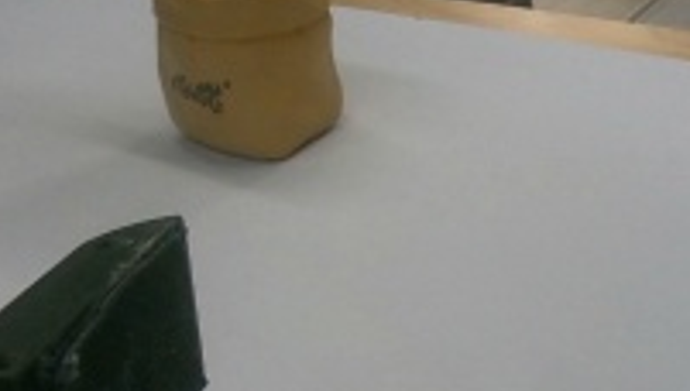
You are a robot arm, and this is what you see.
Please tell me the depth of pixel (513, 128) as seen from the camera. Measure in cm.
approx. 35.9 cm

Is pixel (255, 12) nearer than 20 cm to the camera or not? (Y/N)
N

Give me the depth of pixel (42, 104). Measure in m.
approx. 0.443 m

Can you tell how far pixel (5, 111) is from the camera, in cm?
approx. 43.9 cm

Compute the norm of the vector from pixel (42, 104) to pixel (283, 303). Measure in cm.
approx. 24.3 cm

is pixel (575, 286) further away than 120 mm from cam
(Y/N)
Y

